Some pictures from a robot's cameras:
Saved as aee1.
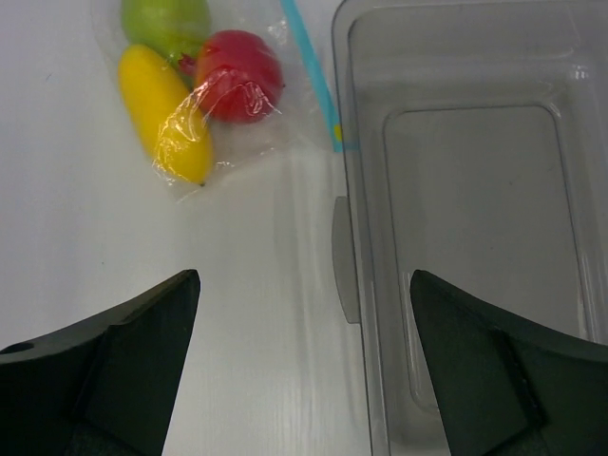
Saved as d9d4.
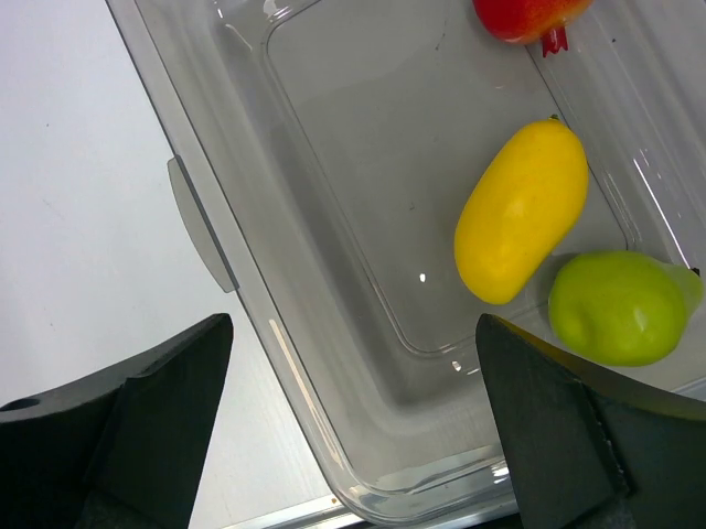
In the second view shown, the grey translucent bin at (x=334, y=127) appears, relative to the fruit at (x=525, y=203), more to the left.
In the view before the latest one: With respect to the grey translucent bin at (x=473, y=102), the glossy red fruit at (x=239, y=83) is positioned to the left in the frame.
